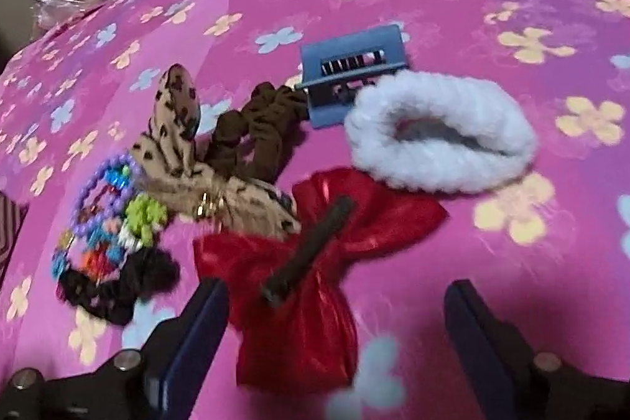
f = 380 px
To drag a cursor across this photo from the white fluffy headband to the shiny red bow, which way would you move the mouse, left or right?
Left
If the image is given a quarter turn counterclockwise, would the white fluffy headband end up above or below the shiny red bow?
Above
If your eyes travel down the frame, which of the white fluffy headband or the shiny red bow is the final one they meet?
The shiny red bow
